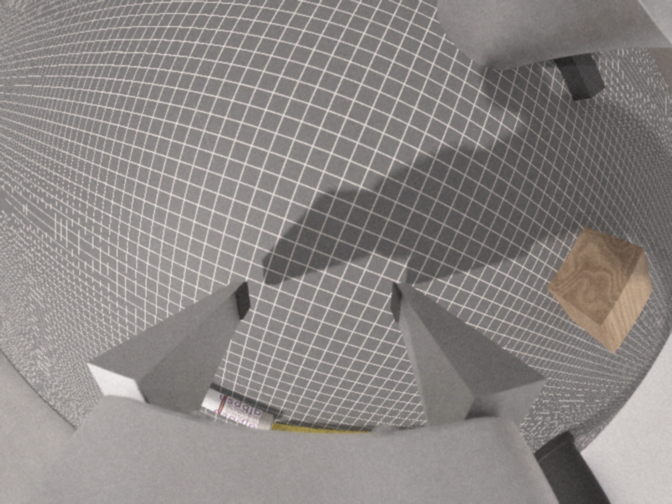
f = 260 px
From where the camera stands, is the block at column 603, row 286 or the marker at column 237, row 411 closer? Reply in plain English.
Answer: It's the block.
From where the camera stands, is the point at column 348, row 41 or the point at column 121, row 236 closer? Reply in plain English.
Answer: It's the point at column 348, row 41.
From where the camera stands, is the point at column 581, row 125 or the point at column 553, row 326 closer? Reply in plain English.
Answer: It's the point at column 581, row 125.
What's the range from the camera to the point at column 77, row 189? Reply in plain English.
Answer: Roughly 0.120 meters.
